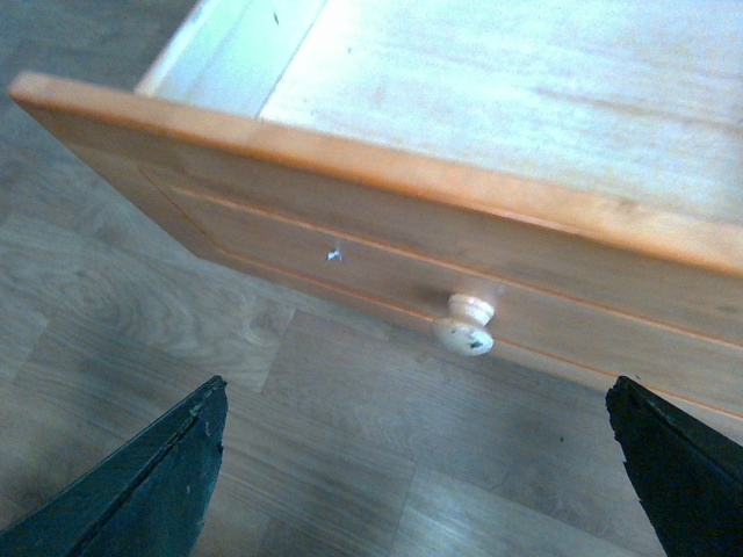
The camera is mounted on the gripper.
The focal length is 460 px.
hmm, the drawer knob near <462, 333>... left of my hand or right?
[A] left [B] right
[B]
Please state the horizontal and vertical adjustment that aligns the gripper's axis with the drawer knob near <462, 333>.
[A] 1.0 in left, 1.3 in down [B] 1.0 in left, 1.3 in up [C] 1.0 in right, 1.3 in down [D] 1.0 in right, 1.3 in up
[C]
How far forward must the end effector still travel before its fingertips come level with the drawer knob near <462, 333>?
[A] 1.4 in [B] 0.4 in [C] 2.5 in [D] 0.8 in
[C]
